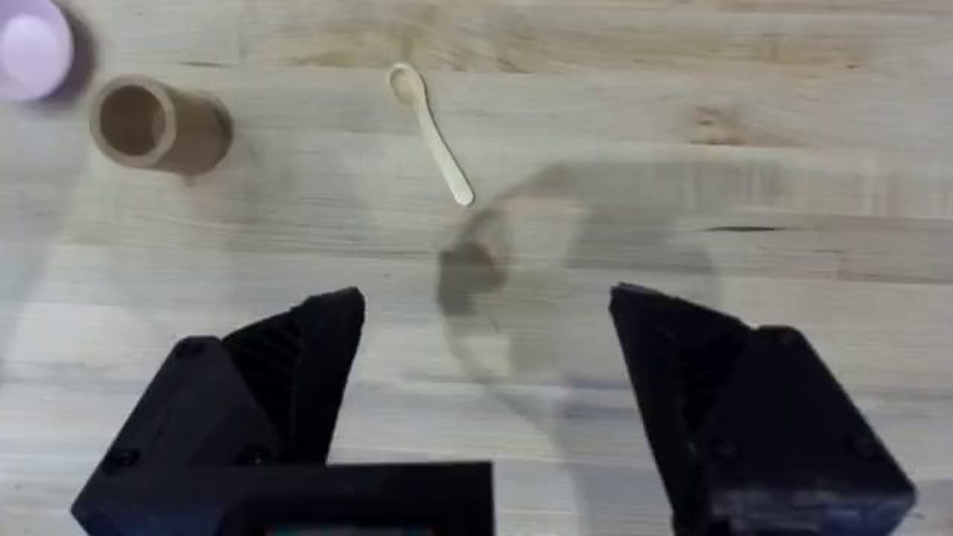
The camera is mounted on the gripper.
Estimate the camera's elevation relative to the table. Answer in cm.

39.6

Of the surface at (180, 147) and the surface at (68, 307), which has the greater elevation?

surface at (180, 147)

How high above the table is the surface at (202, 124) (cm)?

2.8

